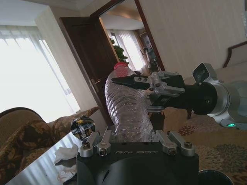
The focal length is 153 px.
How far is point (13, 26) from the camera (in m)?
2.58
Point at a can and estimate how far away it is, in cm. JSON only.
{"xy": [83, 127], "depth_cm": 61.8}
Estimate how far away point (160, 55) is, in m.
2.48
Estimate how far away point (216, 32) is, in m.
2.05
